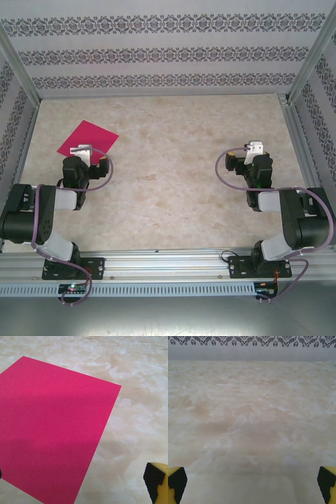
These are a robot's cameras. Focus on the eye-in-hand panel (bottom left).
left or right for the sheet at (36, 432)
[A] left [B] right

[A]

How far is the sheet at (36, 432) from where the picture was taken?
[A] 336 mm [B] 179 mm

[B]

